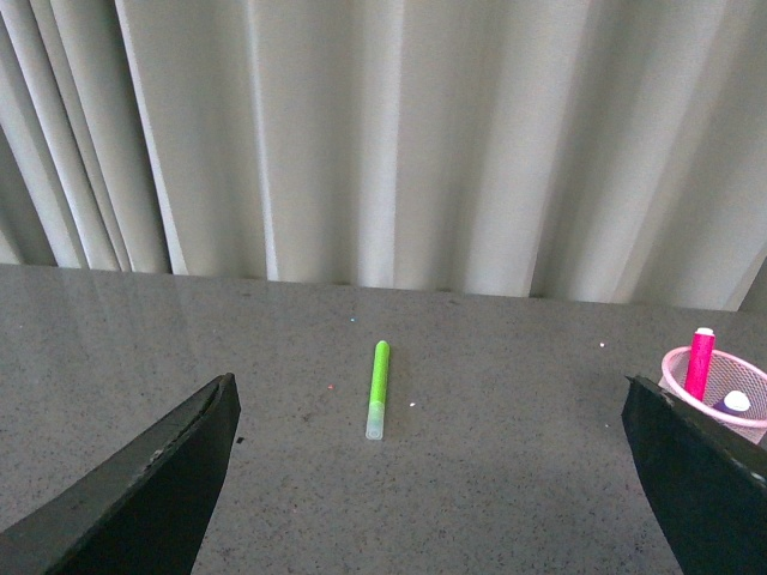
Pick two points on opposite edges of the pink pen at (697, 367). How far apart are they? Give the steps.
True span ≈ 5.8 cm
Endpoints: (692, 395), (705, 328)
Span in pixels = √((705 − 692)² + (395 − 328)²) = 68 px
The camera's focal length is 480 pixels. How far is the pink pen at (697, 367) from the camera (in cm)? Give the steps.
Depth = focal length × true span / span in pixels = 480 × 5.8 / 68 = 40.9 cm
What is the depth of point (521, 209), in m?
0.602
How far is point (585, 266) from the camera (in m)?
0.664
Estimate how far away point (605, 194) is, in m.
0.605
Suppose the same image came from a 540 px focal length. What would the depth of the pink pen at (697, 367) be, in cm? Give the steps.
Depth = focal length × true span / span in pixels = 540 × 5.8 / 68 = 46.1 cm
